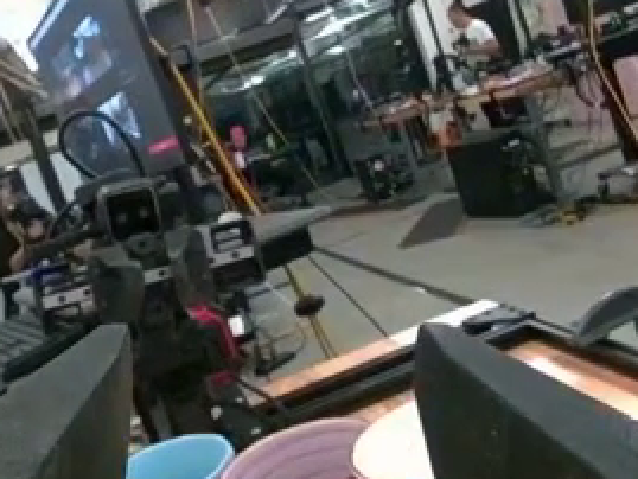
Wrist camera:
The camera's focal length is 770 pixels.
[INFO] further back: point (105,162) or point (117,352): point (105,162)
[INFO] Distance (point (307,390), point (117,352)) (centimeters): 80.4
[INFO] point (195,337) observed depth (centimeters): 74.9
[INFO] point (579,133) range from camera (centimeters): 561.2
